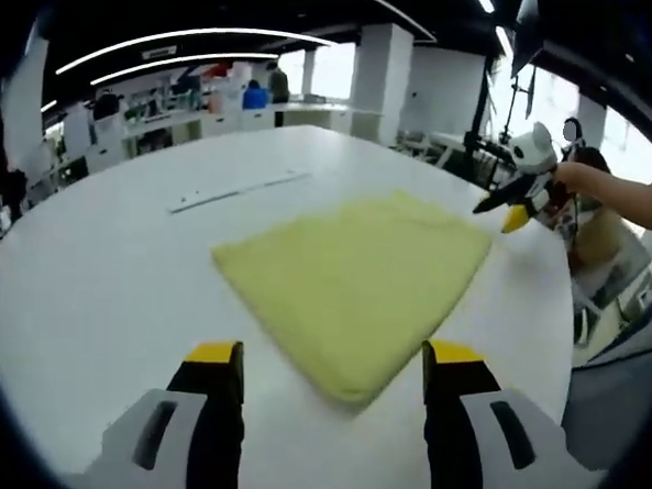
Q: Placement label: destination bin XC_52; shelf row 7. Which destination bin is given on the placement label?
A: XC_52
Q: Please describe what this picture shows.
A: A wide-angle view from a gripper shows a folded piece of cloth lying on a white table, with a second hand-held gripper at the right and a workspace in the background.
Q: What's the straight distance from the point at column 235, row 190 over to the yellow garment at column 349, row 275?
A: 27.3 centimetres
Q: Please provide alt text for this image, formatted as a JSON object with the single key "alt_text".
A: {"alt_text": "Gripper's view of a yellow cloth on a white table in a large indoor workspace"}
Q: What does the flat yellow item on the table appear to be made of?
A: Fabric
